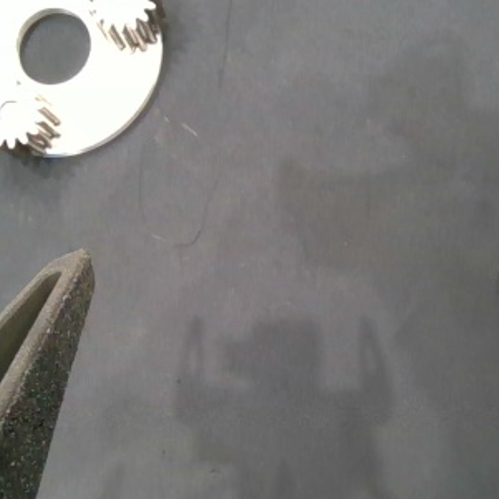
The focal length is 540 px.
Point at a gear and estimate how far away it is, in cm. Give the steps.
Location: (123, 22)
Edges: (96, 21), (161, 21)
Apparent size = 161 - 96 = 65 px
Physical size ~ 3.9 cm
Depth = focal length * physical size / apparent size = 540 * 3.9 / 65 = 32.4 cm
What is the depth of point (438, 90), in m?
0.33
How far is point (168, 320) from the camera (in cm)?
33.5
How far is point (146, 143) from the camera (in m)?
0.34
